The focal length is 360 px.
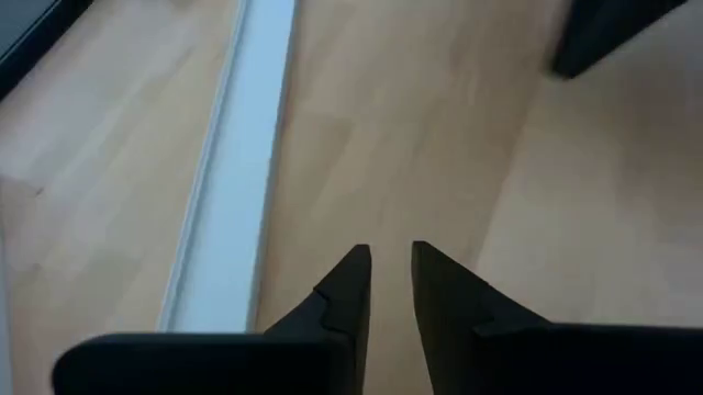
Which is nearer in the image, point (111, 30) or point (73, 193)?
point (73, 193)

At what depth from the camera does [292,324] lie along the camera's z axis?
61 millimetres

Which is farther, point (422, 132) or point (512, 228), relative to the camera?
point (422, 132)

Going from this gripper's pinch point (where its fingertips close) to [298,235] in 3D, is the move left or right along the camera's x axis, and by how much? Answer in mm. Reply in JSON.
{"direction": "left", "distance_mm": 40}

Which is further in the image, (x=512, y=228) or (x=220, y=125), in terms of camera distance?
(x=220, y=125)

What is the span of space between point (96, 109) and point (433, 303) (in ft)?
1.13

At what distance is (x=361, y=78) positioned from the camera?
0.23 metres

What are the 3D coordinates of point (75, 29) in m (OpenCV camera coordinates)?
(-0.313, -0.193, 0.394)

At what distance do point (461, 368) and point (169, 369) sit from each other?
0.166 ft

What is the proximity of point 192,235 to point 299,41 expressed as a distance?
6.21 inches

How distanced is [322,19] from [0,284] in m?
0.29

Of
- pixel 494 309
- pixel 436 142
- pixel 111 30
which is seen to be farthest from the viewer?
pixel 111 30

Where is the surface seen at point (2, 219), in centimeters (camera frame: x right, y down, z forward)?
(-27.1, 1.5, 27.1)

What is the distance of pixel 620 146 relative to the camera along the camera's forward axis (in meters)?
0.16

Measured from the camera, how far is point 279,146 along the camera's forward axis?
8.61 inches

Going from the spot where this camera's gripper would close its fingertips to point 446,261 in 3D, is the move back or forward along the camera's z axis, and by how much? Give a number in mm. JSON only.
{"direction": "back", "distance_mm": 19}

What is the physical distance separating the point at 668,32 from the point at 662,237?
0.367 feet

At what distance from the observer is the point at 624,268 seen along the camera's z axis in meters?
0.14

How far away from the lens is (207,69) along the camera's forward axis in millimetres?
281

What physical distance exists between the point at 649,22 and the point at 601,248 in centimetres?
8.6

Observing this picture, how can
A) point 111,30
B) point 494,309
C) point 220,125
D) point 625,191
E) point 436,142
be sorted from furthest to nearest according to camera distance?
point 111,30 → point 220,125 → point 436,142 → point 625,191 → point 494,309

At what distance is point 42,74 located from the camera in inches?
14.45

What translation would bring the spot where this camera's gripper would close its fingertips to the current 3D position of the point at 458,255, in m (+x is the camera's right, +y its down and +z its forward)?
(0.036, 0.005, 0.048)

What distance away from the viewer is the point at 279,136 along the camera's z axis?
22.3cm

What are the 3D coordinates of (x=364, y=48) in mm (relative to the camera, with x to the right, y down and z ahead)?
(6, -102, 237)

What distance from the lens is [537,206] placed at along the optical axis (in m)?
0.16

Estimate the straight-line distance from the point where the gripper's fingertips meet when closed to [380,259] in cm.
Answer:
5.8
